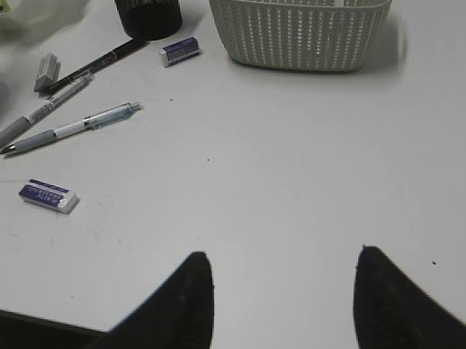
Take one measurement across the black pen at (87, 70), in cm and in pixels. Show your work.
Actual size ≈ 13.5 cm
Opposite edges: (45, 94), (142, 40)
Size in pixels = √((142 − 45)² + (94 − 40)²) = 111 px
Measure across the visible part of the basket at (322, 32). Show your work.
Actual size ≈ 17.9 cm
Opposite edges: (219, 32), (377, 32)
Size in pixels = 377 − 219 = 158 px
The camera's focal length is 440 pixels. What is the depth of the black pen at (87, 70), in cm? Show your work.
Depth = focal length × actual size / size in pixels = 440 × 13.5 / 111 = 53.5 cm
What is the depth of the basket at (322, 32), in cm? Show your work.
Depth = focal length × actual size / size in pixels = 440 × 17.9 / 158 = 49.8 cm
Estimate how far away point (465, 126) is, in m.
0.479
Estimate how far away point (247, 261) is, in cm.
38.0
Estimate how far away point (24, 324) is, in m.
0.359
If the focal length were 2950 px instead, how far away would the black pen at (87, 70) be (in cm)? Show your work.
Depth = focal length × actual size / size in pixels = 2950 × 13.5 / 111 = 358.8 cm
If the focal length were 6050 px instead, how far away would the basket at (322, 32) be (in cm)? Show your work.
Depth = focal length × actual size / size in pixels = 6050 × 17.9 / 158 = 685.4 cm
